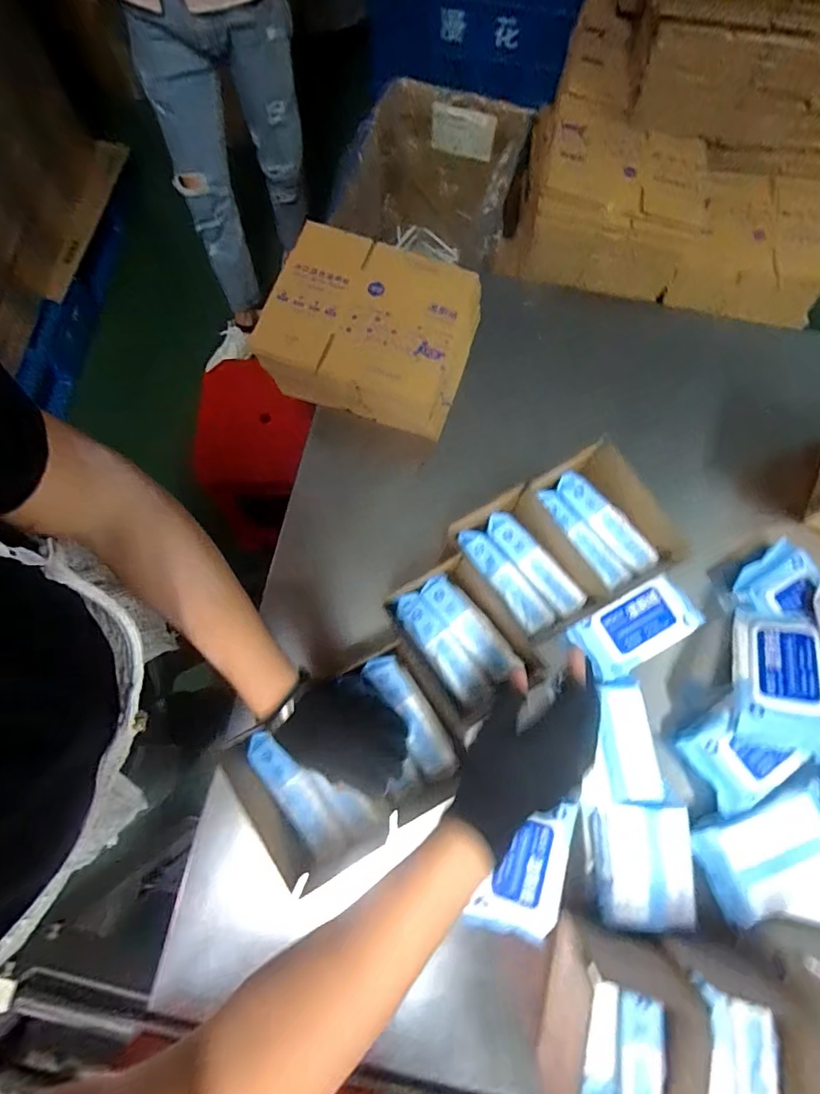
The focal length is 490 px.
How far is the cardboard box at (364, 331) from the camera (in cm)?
67.1
